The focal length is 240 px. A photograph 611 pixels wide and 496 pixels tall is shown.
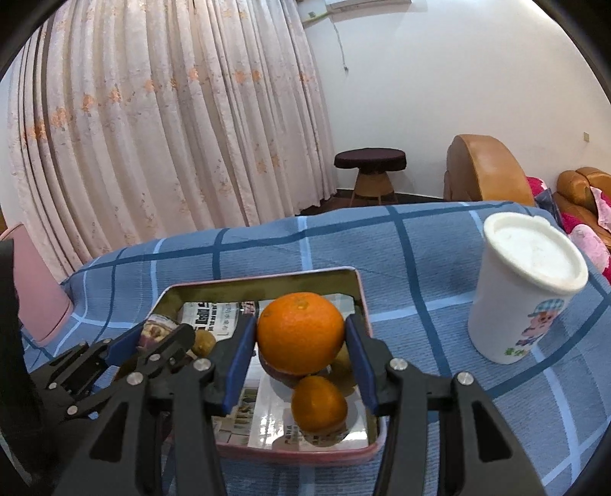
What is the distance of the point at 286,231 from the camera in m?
0.263

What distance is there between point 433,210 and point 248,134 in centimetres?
145.9

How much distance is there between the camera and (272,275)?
0.692 ft

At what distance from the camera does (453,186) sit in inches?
50.16

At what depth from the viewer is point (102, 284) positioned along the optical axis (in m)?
0.293

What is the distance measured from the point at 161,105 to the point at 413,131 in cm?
205.9

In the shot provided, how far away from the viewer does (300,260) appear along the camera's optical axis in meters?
0.241

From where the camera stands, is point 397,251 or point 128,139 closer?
point 397,251

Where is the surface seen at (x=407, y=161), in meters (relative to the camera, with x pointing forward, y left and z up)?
(1.981, -1.076, 0.989)

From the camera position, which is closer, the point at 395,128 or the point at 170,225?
the point at 170,225

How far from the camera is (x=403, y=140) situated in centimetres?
187.5

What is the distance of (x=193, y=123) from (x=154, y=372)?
1347 millimetres

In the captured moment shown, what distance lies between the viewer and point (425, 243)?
0.699 feet

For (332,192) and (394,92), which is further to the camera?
(332,192)

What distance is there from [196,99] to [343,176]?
1.749 metres

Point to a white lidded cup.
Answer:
[523, 290]

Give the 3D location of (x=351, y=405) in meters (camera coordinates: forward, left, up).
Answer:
(0.138, -0.037, -0.100)

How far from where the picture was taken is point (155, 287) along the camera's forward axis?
0.272 meters
